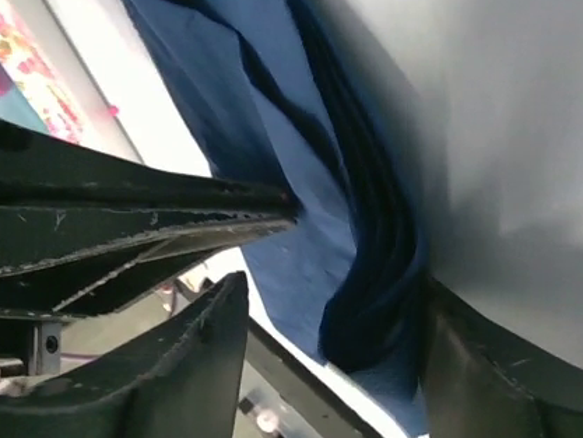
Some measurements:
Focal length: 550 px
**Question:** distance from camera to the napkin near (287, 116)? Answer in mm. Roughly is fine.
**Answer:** 132 mm

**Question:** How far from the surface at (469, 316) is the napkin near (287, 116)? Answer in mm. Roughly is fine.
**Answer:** 62 mm

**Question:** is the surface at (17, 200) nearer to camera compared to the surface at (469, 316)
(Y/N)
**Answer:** N

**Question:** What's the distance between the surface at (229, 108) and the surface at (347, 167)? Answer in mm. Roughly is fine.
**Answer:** 49 mm

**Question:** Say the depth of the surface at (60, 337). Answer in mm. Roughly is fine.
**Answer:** 192 mm

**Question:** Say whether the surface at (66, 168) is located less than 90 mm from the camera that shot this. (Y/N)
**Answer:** N

